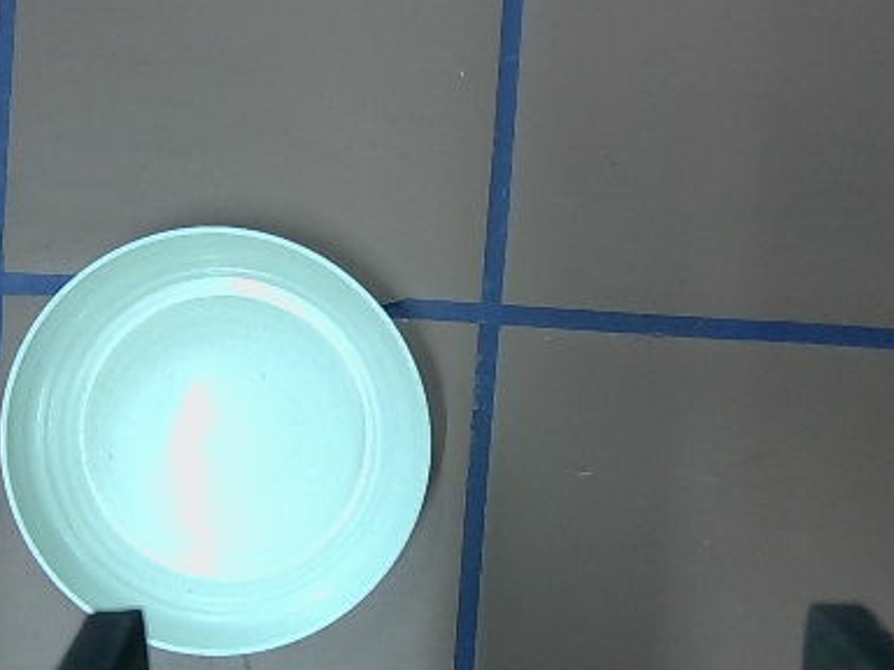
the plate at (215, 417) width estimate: 19.9 centimetres
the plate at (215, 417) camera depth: 51.9 centimetres
